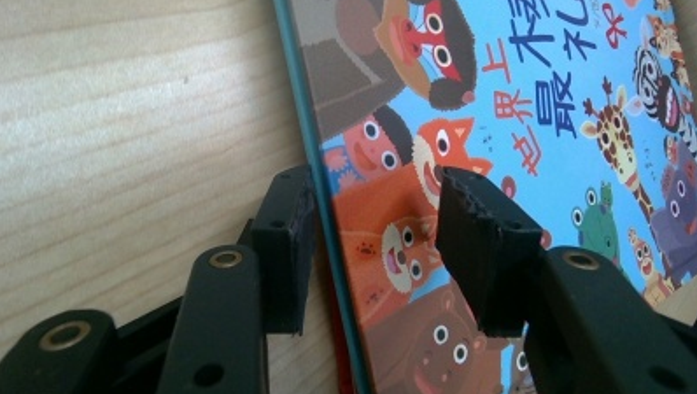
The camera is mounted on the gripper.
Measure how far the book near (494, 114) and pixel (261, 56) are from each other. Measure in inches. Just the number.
3.6
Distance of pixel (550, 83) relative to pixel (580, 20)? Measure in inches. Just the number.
1.9
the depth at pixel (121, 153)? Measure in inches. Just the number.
3.5
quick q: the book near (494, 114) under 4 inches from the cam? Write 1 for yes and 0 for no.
0
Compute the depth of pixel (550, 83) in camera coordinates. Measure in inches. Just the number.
6.9
